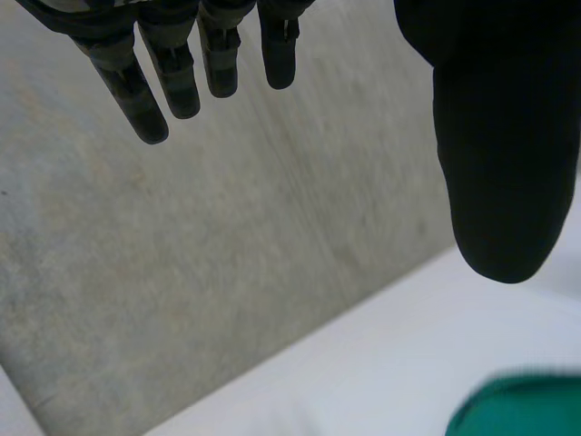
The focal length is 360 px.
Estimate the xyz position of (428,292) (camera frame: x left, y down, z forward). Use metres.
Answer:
(-0.246, 0.129, 0.639)

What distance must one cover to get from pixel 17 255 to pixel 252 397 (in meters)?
0.443

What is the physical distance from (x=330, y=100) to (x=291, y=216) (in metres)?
0.243

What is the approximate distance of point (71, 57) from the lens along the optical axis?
1.895ft

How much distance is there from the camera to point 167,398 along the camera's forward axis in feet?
2.073

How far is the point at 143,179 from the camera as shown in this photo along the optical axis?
61.6cm

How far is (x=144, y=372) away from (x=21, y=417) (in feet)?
0.585

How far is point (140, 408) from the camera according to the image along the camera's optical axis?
2.035 feet

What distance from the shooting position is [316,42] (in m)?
0.691

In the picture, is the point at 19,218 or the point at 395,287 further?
the point at 395,287

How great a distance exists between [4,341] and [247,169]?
0.486 meters

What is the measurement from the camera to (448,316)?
0.539 m

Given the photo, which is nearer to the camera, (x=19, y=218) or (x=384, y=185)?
(x=19, y=218)

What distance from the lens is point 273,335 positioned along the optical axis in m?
0.680

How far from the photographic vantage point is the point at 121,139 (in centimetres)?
60.4

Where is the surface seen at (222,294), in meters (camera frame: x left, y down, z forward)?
(0.126, 0.135, 0.655)
